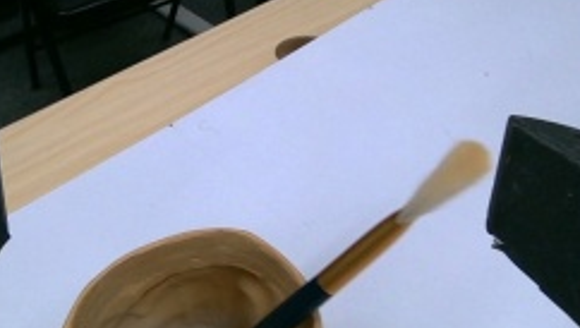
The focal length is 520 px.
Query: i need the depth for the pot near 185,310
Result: 19.7 centimeters.
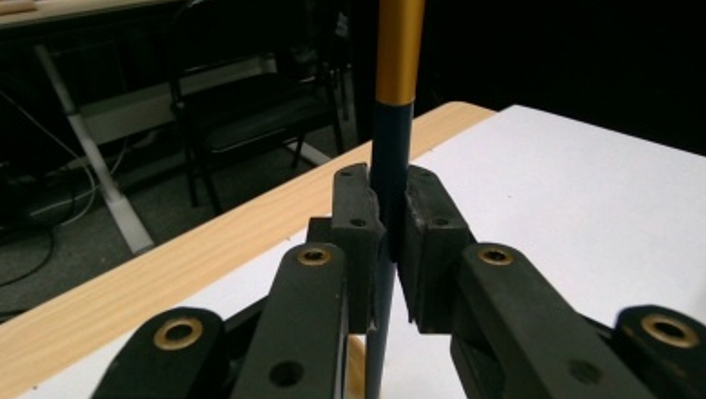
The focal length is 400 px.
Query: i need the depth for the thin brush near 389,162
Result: 9.0 centimeters.
